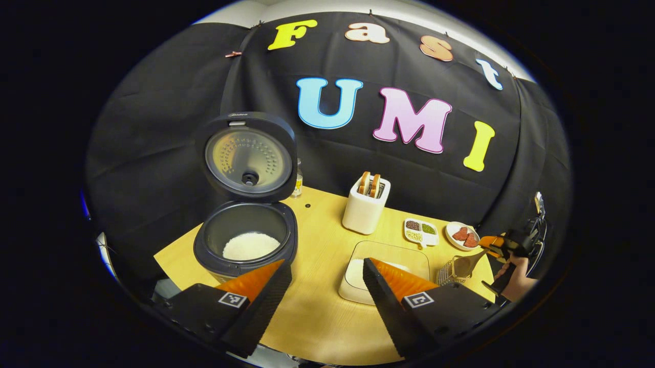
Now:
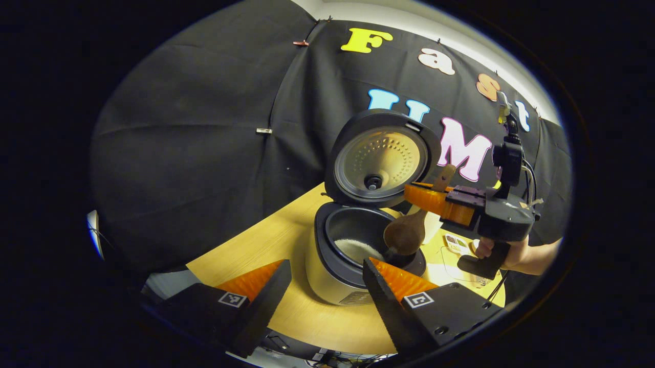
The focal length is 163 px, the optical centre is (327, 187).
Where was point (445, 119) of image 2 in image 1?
[384, 90]
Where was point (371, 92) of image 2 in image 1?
[299, 82]
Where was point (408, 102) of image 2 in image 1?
[338, 82]
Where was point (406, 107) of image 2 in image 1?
[336, 88]
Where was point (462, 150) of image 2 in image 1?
[414, 119]
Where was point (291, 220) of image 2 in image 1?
hidden
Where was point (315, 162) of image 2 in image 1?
hidden
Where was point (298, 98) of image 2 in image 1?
[239, 105]
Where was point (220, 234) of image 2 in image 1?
hidden
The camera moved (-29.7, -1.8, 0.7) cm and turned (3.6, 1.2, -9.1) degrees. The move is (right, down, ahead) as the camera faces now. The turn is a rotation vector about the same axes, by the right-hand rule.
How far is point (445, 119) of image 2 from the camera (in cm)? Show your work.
Same point in image 1: (384, 90)
Lens distortion: too large to triangulate
Estimated depth ≈ 62.4 cm
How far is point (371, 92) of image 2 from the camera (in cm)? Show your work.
Same point in image 1: (299, 82)
Lens distortion: too large to triangulate
Estimated depth ≈ 70.9 cm
